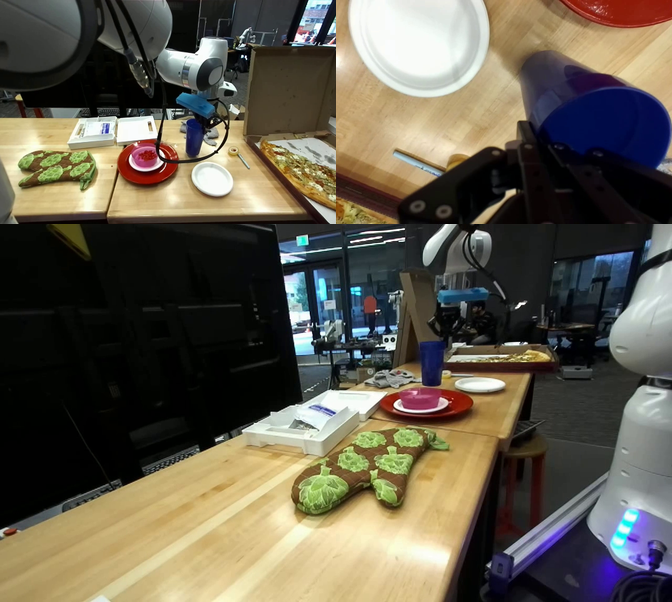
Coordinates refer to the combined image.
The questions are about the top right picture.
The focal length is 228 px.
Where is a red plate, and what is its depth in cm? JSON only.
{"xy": [629, 14], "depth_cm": 25.1}
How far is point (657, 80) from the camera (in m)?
0.31
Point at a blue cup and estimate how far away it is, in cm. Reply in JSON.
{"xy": [597, 112], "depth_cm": 19.2}
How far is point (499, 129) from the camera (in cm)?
33.8
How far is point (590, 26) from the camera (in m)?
0.28
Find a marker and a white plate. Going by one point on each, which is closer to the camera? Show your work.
Marker: pixel (416, 162), depth ~ 35.4 cm
White plate: pixel (419, 43), depth ~ 27.1 cm
Depths: 27.1 < 35.4
Closer to the camera: white plate
